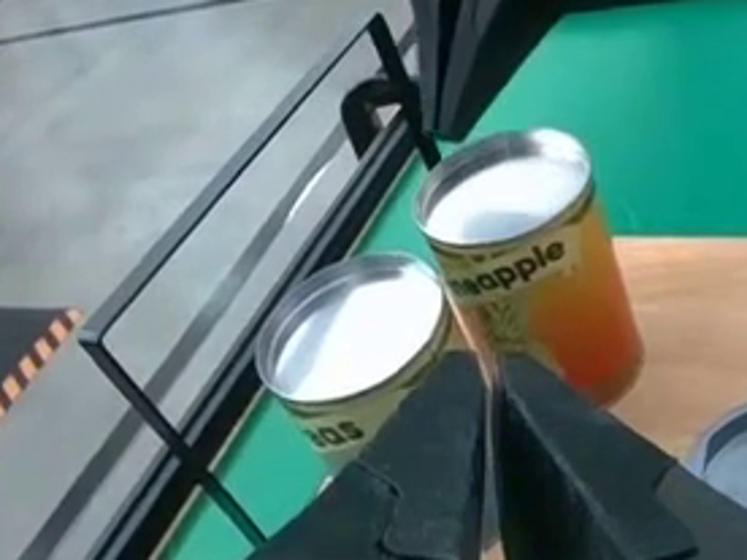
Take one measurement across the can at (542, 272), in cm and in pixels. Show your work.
Actual size: about 5.6 cm
Endpoints: (449, 299), (613, 252)
Apparent size = sqrt((613 - 449)^2 + (299 - 252)^2) = 171 px
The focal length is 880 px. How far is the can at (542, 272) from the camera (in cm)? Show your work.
Distance from the camera = focal length * actual size / apparent size = 880 * 5.6 / 171 = 28.8 cm
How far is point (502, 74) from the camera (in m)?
0.297
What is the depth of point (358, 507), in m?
0.066
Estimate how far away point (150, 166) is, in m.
2.895
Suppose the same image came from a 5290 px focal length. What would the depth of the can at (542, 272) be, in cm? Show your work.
Distance from the camera = focal length * actual size / apparent size = 5290 * 5.6 / 171 = 173.2 cm
